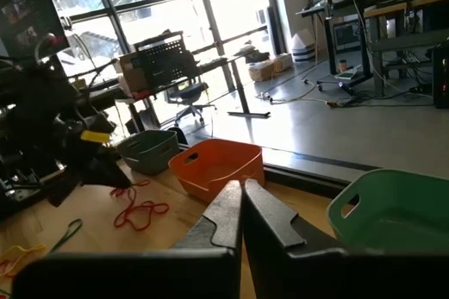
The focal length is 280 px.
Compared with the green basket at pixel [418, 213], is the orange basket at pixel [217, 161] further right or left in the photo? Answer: left
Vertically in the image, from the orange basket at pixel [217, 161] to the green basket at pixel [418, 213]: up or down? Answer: down
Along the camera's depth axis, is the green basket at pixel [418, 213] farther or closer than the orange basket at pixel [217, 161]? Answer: closer
